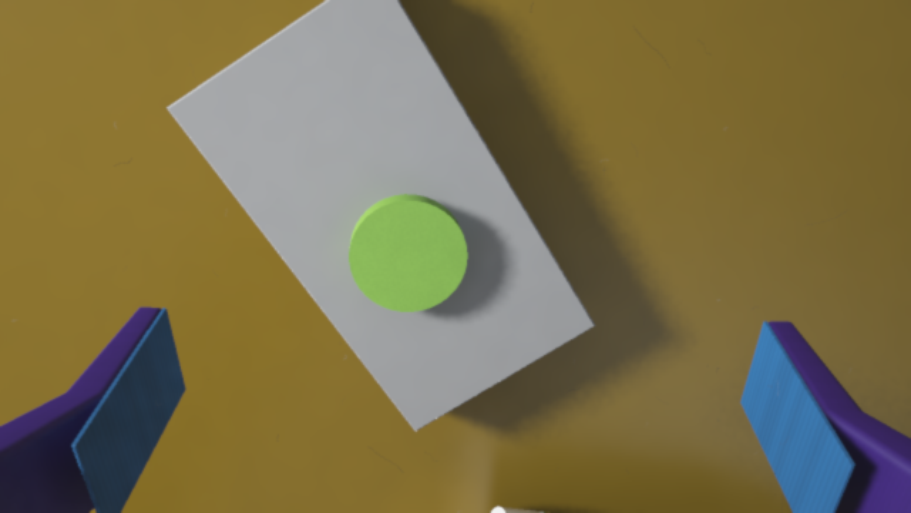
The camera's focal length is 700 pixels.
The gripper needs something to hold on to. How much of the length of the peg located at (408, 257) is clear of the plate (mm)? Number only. 7
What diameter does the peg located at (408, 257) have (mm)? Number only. 33
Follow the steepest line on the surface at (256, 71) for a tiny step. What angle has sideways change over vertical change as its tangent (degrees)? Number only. 90
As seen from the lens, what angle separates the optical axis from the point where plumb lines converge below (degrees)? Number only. 20
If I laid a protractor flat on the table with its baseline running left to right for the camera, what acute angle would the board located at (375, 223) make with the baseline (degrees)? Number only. 58
